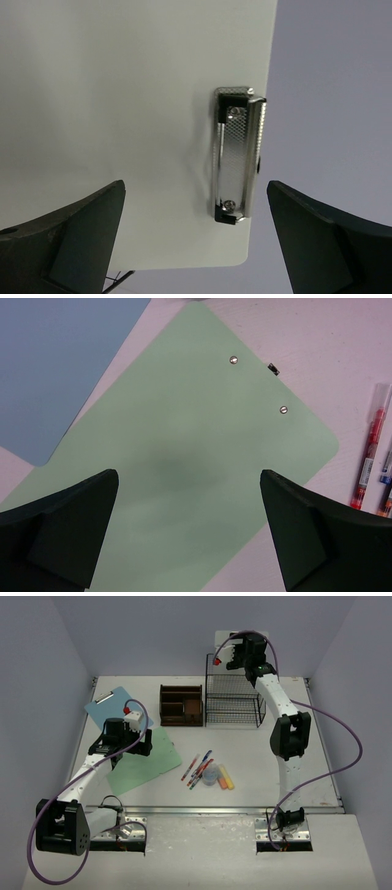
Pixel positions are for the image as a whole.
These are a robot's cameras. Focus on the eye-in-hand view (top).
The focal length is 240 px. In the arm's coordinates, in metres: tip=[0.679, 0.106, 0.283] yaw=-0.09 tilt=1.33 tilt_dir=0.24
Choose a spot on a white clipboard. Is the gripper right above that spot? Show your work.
White clipboard: pixel (123, 92)
Where the gripper would land: (142, 178)
Gap right in the image ~ -0.001 m
Gap up in the image ~ 0.057 m
Image right, in the arm's axes = (cos(yaw), sin(yaw)) = (cos(-0.09), sin(-0.09)) = (0.996, -0.090)
Image up, in the arm's axes = (-sin(yaw), cos(yaw)) = (0.090, 0.996)
Move = gap right * image right + gap up * image up = -0.001 * (0.996, -0.090) + 0.057 * (0.090, 0.996) = (0.004, 0.057) m
Goal = tip + move = (0.679, 0.106) + (0.004, 0.057) = (0.683, 0.163) m
Length of the move = sqrt(0.004**2 + 0.057**2) = 0.057 m
Lined up (within 0.02 m)? 0.057 >= 0.02, so no
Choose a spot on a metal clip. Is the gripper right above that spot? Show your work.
Metal clip: pixel (240, 152)
Where the gripper would land: (142, 178)
Gap right in the image ~ 0.020 m
Gap up in the image ~ 0.016 m
Image right, in the arm's axes = (cos(yaw), sin(yaw)) = (cos(-0.09), sin(-0.09)) = (0.996, -0.090)
Image up, in the arm's axes = (-sin(yaw), cos(yaw)) = (0.090, 0.996)
Move = gap right * image right + gap up * image up = 0.020 * (0.996, -0.090) + 0.016 * (0.090, 0.996) = (0.021, 0.014) m
Goal = tip + move = (0.679, 0.106) + (0.021, 0.014) = (0.700, 0.120) m
Length of the move = sqrt(0.021**2 + 0.014**2) = 0.025 m
Lined up (within 0.02 m)? 0.025 >= 0.02, so no
